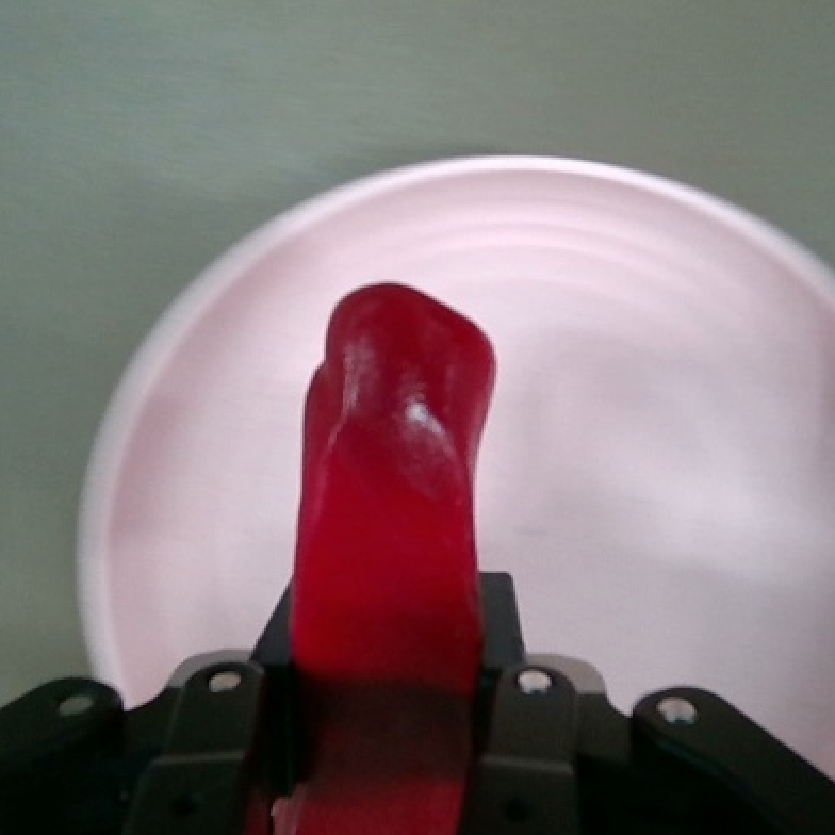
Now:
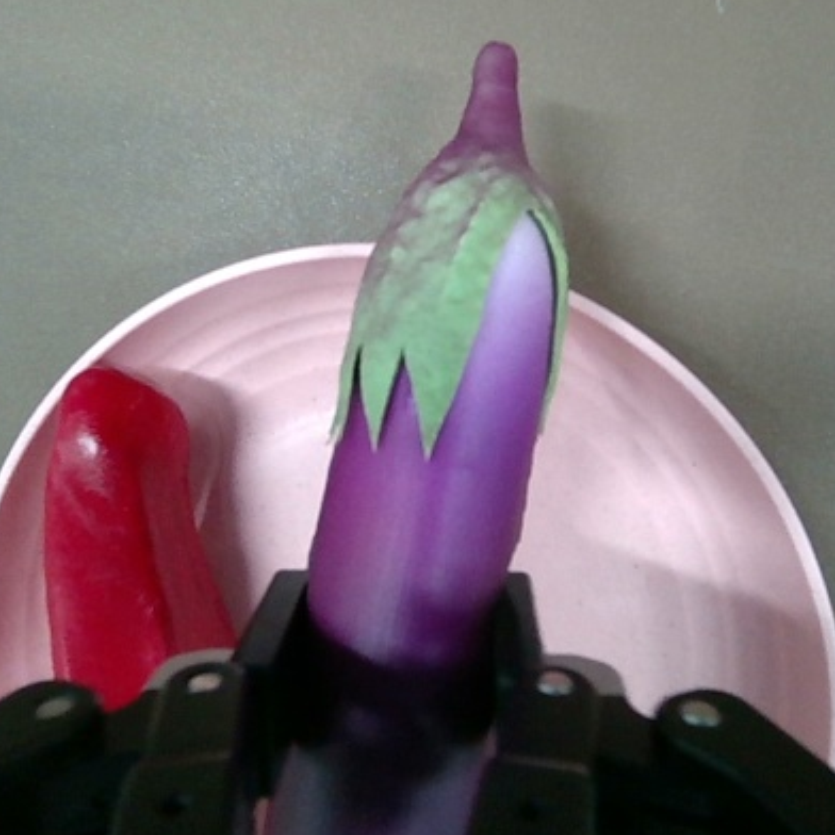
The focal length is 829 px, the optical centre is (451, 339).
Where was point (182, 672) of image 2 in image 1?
on the gripper
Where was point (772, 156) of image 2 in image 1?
out of view
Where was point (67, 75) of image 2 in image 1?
out of view
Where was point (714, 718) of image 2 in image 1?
on the gripper
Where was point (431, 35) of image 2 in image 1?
out of view
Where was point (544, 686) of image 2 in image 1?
on the gripper
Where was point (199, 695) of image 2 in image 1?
on the gripper
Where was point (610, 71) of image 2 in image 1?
[759, 5]
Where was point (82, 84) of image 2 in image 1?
out of view
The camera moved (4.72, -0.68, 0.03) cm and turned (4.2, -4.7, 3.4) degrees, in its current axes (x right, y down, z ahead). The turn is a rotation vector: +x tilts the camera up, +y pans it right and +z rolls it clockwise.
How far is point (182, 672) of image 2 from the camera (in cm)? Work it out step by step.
Same point in image 1: it moves with the camera, so can't triangulate
Depth by eye ≈ 12.0 cm
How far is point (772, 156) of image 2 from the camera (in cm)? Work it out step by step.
Same point in image 1: out of view, so can't triangulate
Depth by eye ≈ 18.8 cm
